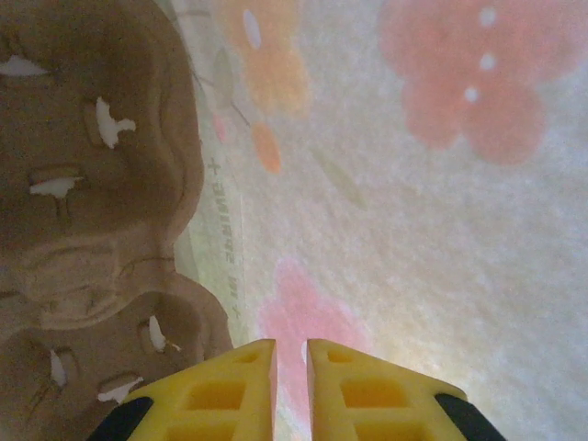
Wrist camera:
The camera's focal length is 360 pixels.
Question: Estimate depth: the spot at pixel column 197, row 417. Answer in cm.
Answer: 5.8 centimeters

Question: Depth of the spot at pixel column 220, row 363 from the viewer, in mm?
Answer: 76 millimeters

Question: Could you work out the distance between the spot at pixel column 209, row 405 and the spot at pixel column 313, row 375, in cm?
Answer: 2.2 centimeters

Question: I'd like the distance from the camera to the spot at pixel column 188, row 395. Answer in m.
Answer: 0.066 meters

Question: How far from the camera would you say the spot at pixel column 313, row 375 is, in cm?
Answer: 7.2 centimeters

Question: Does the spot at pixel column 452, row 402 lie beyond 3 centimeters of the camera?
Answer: yep

